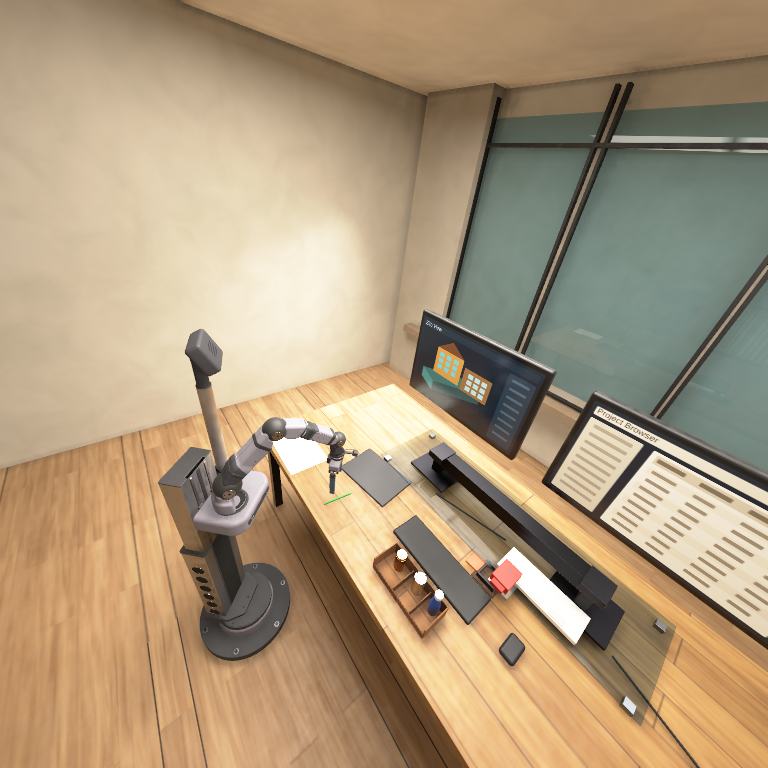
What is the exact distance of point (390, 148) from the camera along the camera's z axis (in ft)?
9.97

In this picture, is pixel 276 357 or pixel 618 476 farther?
pixel 276 357

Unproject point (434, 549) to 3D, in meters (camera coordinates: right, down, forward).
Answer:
(0.240, 0.785, 1.467)

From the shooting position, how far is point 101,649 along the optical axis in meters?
1.60

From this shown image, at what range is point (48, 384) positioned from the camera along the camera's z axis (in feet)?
7.62

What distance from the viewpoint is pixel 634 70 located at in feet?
6.29

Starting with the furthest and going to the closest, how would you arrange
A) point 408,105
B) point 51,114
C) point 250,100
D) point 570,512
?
point 408,105, point 570,512, point 250,100, point 51,114

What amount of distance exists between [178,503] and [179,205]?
221.6 centimetres

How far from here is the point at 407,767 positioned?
4.565 ft

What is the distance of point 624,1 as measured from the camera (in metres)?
1.32

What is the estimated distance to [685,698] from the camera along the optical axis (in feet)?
3.70

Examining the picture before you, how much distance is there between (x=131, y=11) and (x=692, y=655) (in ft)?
13.76

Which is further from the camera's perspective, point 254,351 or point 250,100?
point 254,351

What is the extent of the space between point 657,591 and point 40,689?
9.641 ft

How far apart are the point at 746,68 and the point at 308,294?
127.48 inches

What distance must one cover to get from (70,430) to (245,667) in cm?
235.9

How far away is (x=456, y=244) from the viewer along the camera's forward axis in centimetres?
307.8

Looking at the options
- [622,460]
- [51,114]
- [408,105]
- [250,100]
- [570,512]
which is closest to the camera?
[622,460]

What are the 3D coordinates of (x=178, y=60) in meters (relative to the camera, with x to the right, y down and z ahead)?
(-1.290, -2.031, 1.941)

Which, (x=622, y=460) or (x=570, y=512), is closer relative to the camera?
(x=622, y=460)

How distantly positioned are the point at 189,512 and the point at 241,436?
6.203 feet

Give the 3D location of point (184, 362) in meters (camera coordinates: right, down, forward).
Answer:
(-1.831, -0.197, 2.837)

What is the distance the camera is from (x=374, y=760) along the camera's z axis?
139.8 centimetres
